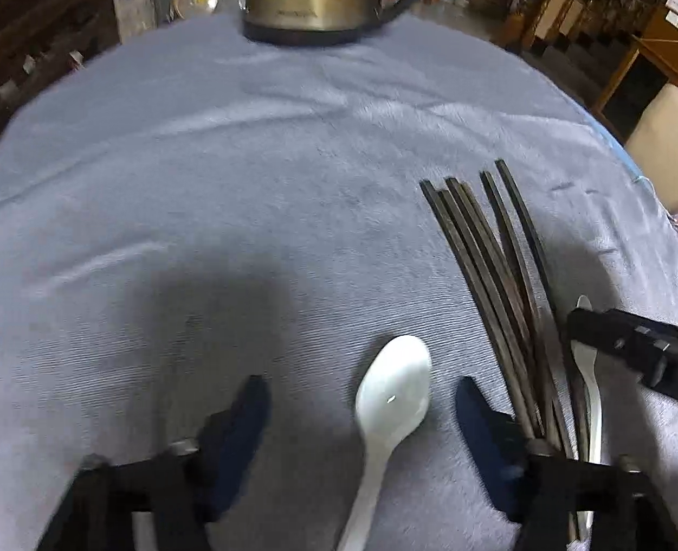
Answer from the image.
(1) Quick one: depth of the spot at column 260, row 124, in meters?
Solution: 0.23 meters
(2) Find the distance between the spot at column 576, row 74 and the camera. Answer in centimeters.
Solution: 173 centimeters
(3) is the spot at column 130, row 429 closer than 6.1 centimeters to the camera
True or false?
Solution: False
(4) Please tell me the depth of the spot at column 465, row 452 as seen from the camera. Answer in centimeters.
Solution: 13 centimeters
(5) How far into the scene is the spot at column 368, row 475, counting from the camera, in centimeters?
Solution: 13 centimeters
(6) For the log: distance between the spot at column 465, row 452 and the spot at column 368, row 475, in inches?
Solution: 2 inches
